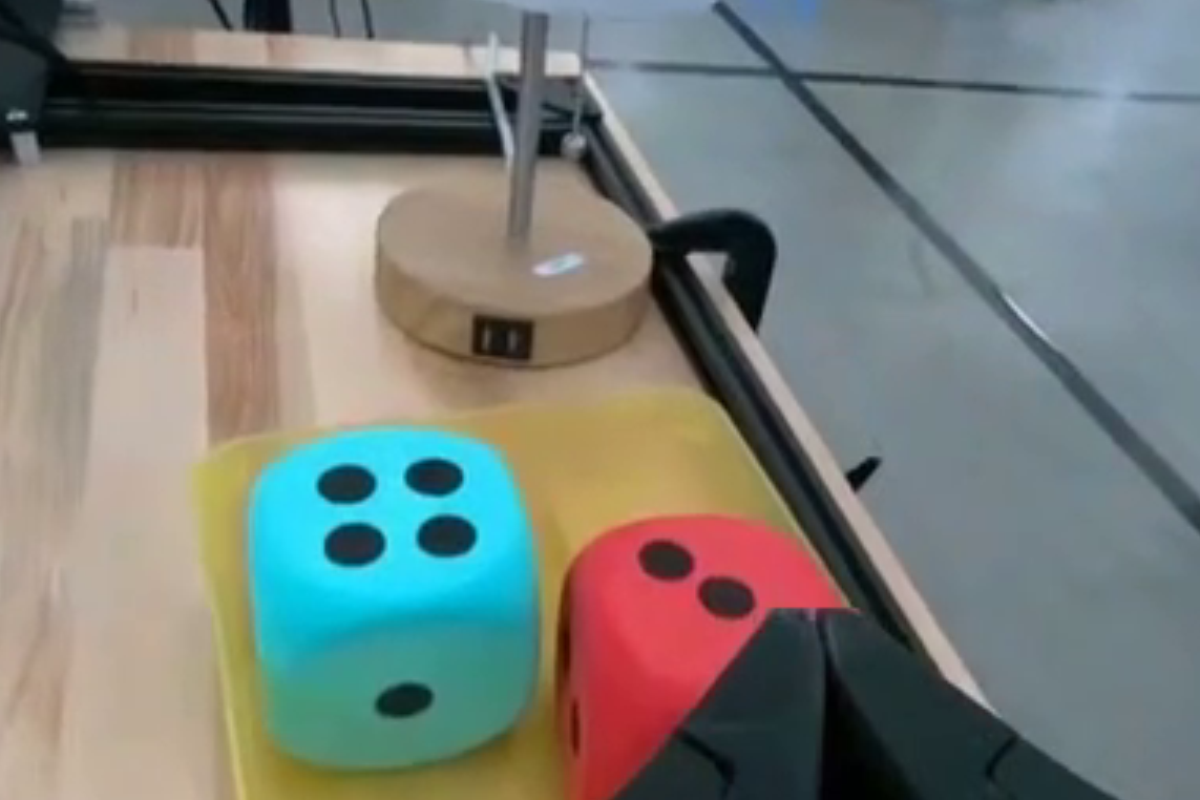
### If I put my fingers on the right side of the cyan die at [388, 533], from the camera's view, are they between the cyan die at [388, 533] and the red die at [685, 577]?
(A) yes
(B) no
(A)

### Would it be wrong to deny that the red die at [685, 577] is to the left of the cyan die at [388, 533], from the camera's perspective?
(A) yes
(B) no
(B)

